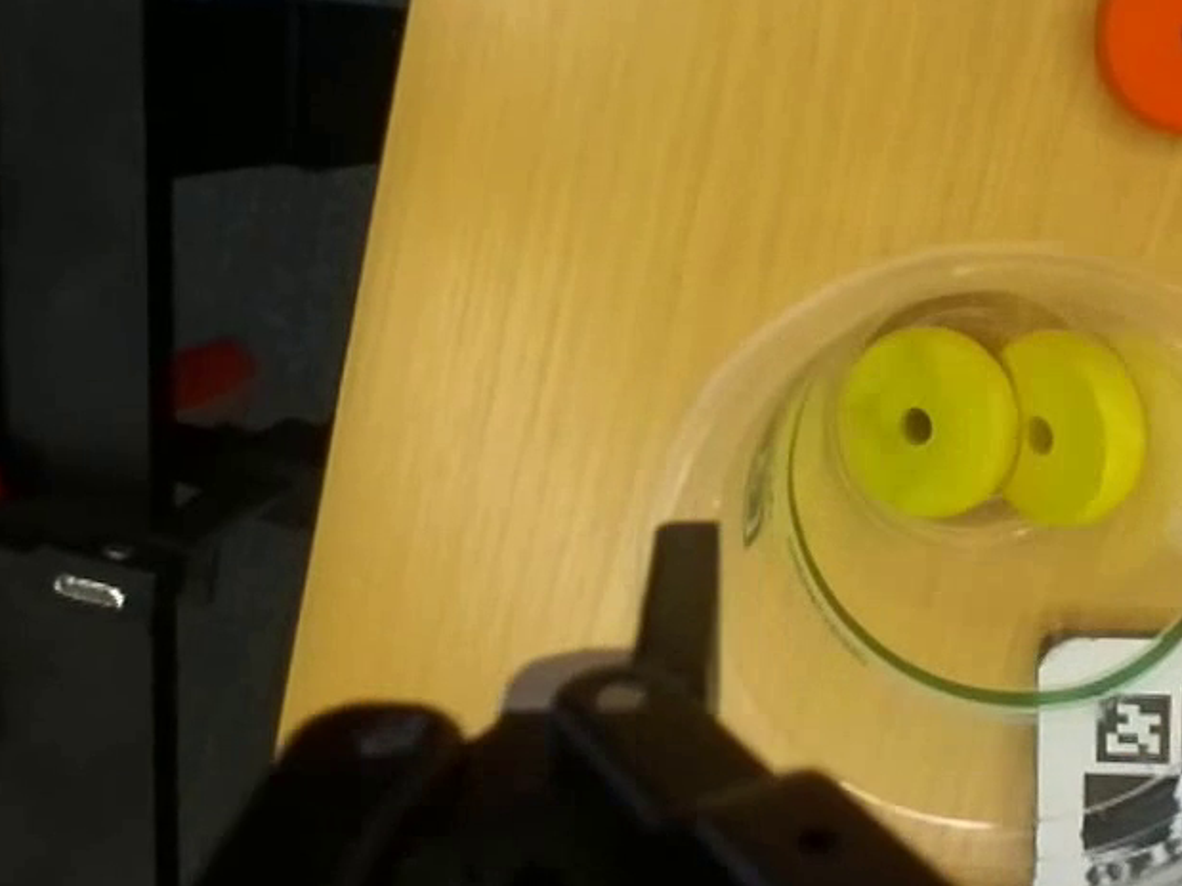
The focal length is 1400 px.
What's the camera's distance to the yellow coin @ [923, 409]?
[A] 11in
[B] 20in
[C] 38in
[D] 6in
Answer: A
Confirm or deny: the yellow coin @ [923, 409] is wider than 0.9in.
[A] Yes
[B] No
Answer: A
